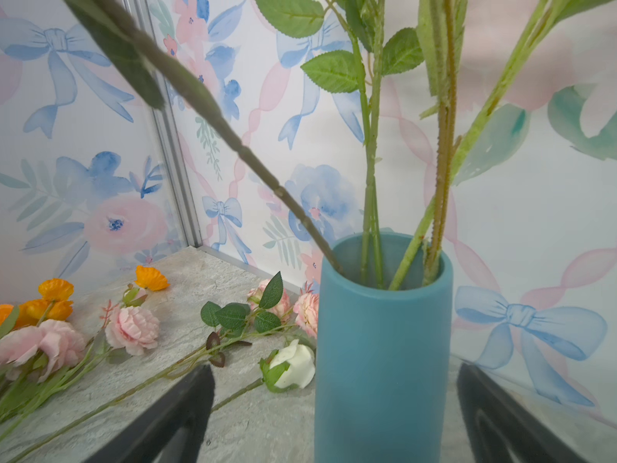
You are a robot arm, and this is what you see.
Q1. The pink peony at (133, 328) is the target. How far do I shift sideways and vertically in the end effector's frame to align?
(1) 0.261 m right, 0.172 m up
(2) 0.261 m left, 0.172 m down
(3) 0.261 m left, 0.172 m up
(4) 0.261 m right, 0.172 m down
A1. (2)

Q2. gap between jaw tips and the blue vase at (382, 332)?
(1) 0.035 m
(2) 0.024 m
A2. (1)

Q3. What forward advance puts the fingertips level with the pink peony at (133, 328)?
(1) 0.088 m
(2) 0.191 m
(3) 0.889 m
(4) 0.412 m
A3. (2)

